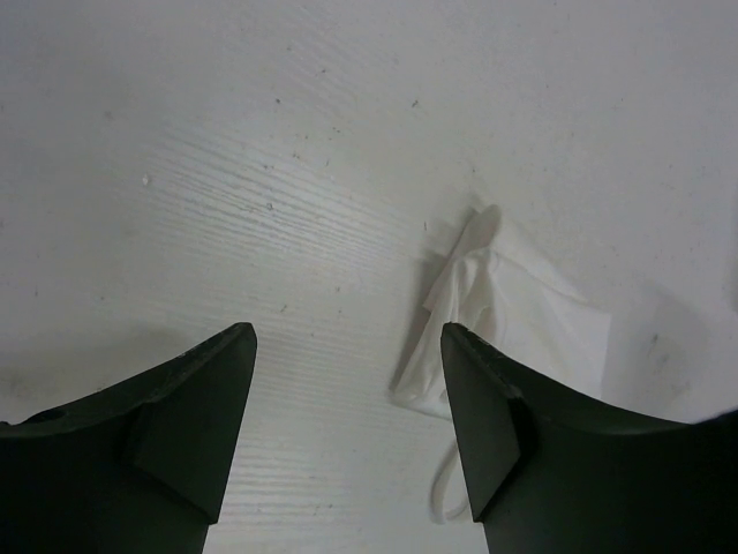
<question>Who is nearer to the camera, point [647, 289] or point [700, 349]?
a. point [700, 349]
b. point [647, 289]</question>
<answer>b</answer>
<question>Give me the range from the camera to point [559, 130].
a. 0.51 meters
b. 0.31 meters</question>
<answer>b</answer>
<question>Give the depth of point [555, 486] relative to the camera.
a. 0.13 meters
b. 0.06 meters</question>
<answer>b</answer>
<question>Point [113, 209] to point [31, 321], how far?
a. 0.10 meters
b. 0.20 meters
c. 0.05 meters</question>
<answer>c</answer>
<question>closest to cam between point [717, 90] and point [113, 209]?
a. point [717, 90]
b. point [113, 209]</question>
<answer>b</answer>
